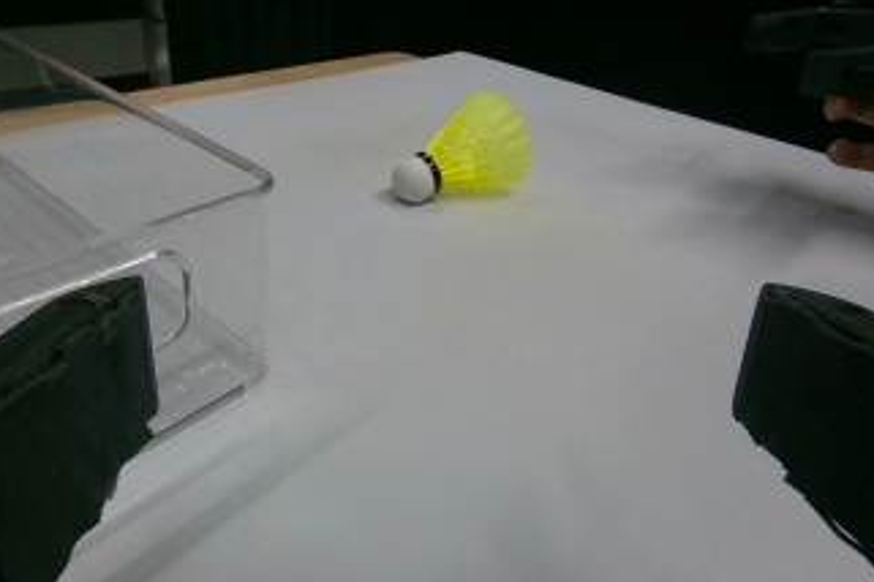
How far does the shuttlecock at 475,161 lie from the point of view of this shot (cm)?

The range from the camera to the shuttlecock at 475,161 is 35.7cm.

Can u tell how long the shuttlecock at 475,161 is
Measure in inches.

In real life, the shuttlecock at 475,161 is about 2.8in long.

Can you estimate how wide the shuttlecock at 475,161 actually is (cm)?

The shuttlecock at 475,161 is approximately 4.9cm in width.

